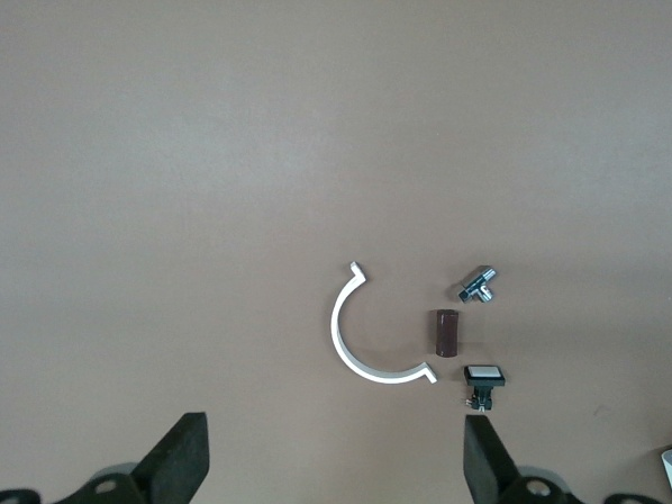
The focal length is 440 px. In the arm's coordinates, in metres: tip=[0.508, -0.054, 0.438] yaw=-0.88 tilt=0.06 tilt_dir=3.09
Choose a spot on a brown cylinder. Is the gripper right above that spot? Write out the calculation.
Brown cylinder: at (445, 345)
Going straight down, the gripper lands at: (368, 277)
Offset right in the image: about 0.103 m
Offset up in the image: about -0.092 m
Image right, in the arm's axes = (cos(yaw), sin(yaw)) = (cos(-0.88), sin(-0.88)) = (0.637, -0.771)
Image up, in the arm's axes = (-sin(yaw), cos(yaw)) = (0.771, 0.637)
Move = offset right * image right + offset up * image up = 0.103 * (0.637, -0.771) + (-0.092) * (0.771, 0.637) = (-0.005, -0.138) m
Goal = tip + move = (0.508, -0.054) + (-0.005, -0.138) = (0.503, -0.192) m
Distance to move = sqrt((-0.005)^2 + (-0.138)^2) = 0.138 m
Lined up (within 0.02 m)? 0.138 >= 0.02, so no
